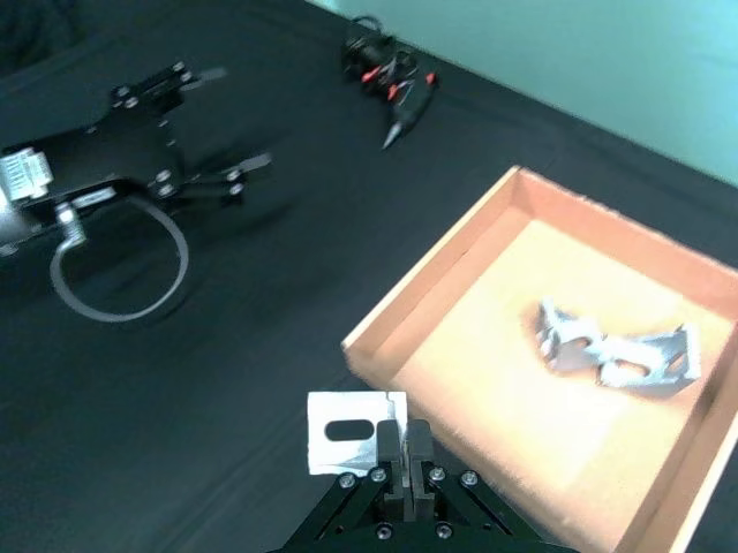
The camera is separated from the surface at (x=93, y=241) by 15 inches.
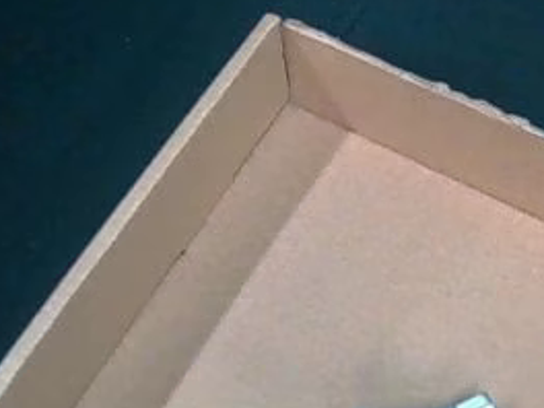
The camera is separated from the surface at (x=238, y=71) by 9 inches.
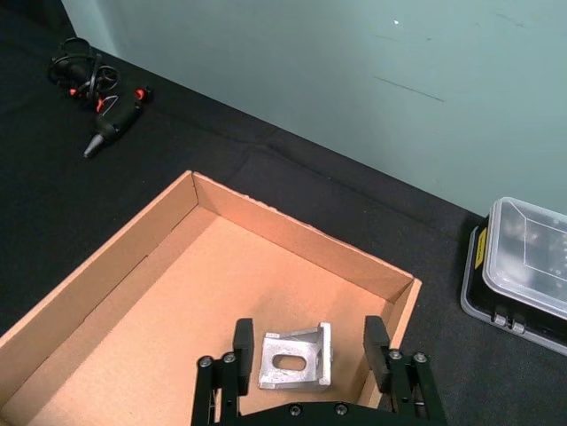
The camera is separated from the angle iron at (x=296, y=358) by 9 inches.
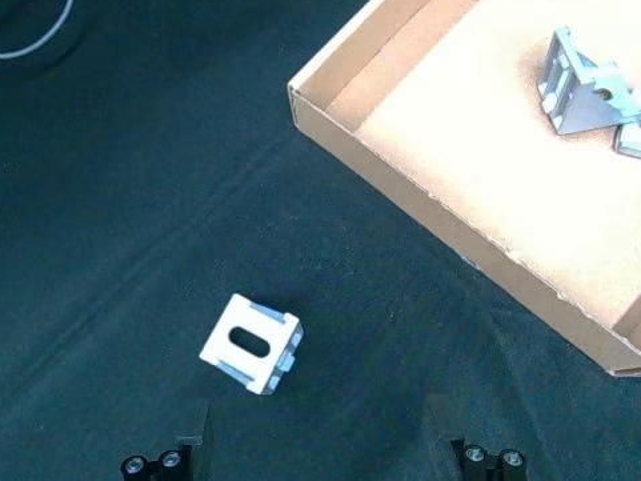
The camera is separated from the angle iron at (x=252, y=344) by 10 inches.
